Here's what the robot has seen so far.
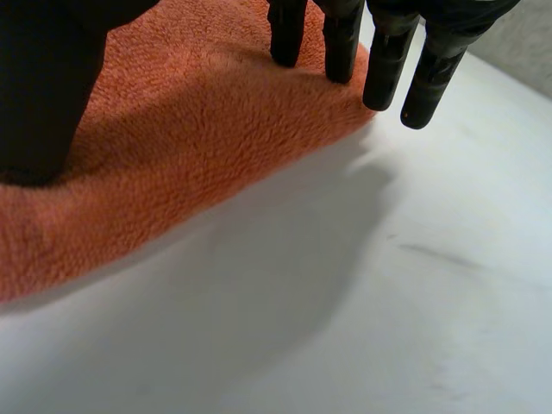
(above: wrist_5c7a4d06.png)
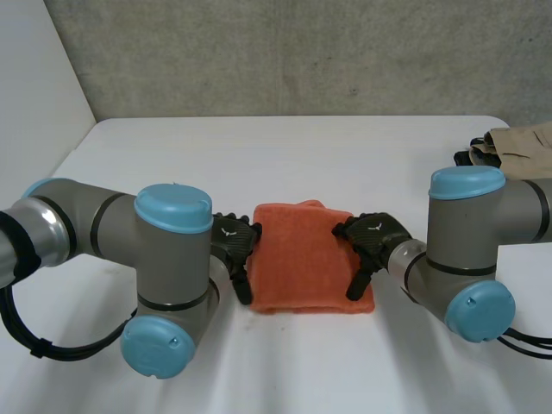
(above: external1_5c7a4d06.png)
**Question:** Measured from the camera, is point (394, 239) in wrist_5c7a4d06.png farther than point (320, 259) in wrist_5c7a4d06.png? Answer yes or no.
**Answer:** yes

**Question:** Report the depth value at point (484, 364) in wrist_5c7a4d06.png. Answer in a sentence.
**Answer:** The camera is 11.9 cm from point (484, 364) in wrist_5c7a4d06.png.

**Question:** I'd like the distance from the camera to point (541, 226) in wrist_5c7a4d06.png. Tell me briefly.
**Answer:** About 20.0 cm.

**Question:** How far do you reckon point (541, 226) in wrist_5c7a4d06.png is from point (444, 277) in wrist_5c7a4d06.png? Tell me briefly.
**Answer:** About 10.6 cm apart.

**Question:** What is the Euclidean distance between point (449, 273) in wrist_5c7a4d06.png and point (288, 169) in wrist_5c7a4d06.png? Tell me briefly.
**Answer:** Looks like 8.4 cm.

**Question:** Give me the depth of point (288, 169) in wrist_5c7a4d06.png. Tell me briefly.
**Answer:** Around 15.9 cm.

